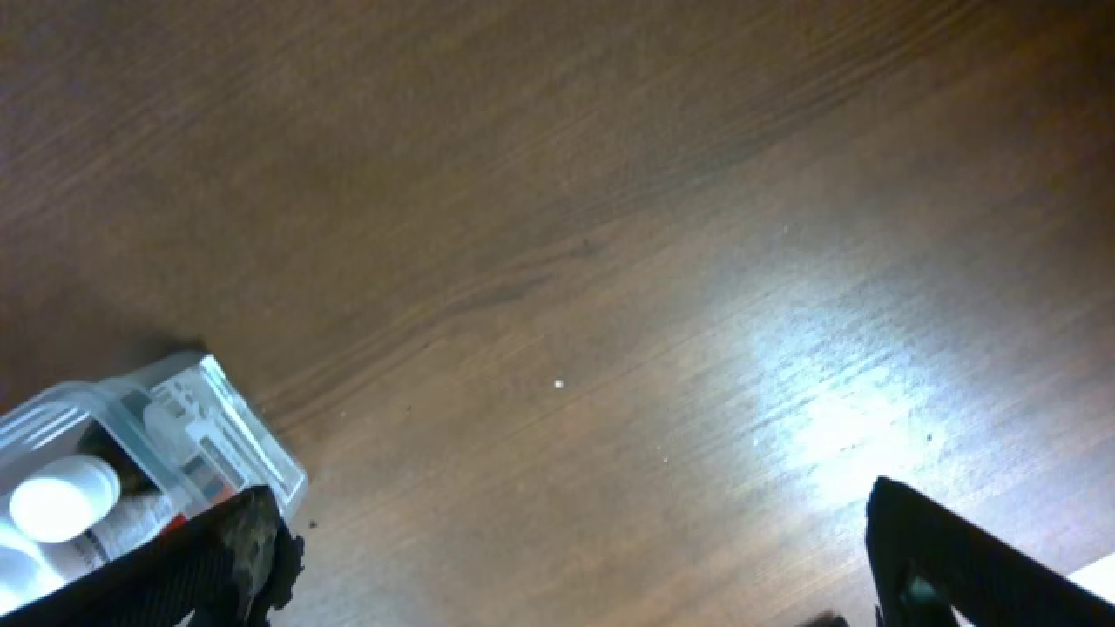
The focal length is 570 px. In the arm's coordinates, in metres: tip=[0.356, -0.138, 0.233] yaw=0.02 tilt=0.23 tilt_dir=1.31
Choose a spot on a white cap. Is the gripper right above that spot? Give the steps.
White cap: at (63, 497)
Spot straight below the gripper: (528, 284)
Gap right in the image ≈ -0.187 m
Gap up in the image ≈ -0.066 m
Image right, in the arm's axes = (cos(yaw), sin(yaw)) = (cos(0.02), sin(0.02)) = (1.000, 0.020)
Image up, in the arm's axes = (-sin(yaw), cos(yaw)) = (-0.020, 1.000)
Move = gap right × image right + gap up × image up = -0.187 × (1.000, 0.020) + (-0.066) × (-0.020, 1.000) = (-0.186, -0.070) m
Goal = tip + move = (0.356, -0.138) + (-0.186, -0.070) = (0.170, -0.208) m
Distance to move = √((-0.186)² + (-0.070)²) = 0.199 m
Lined up (within 0.02 m)? 0.199 ≥ 0.02, so no
